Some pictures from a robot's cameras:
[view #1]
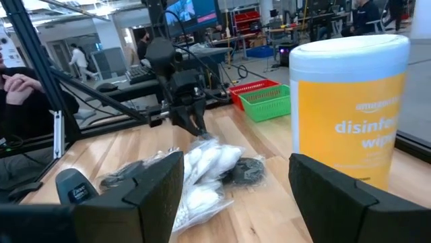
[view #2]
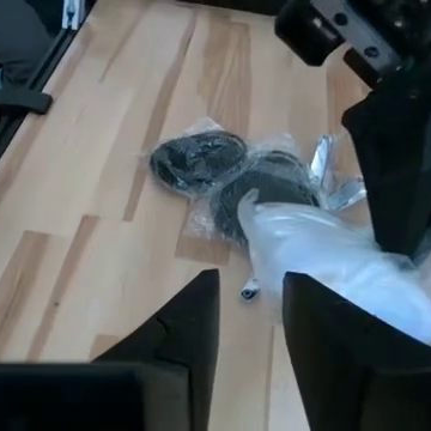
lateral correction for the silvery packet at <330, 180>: right
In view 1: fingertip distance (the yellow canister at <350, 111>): 15.1 cm
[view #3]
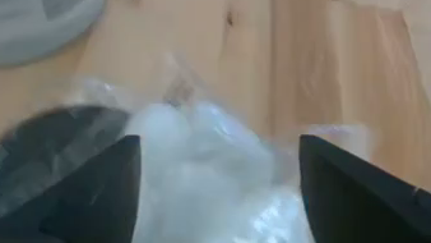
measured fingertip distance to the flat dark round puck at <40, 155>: 9.5 cm
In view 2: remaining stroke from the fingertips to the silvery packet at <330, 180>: 27.9 cm
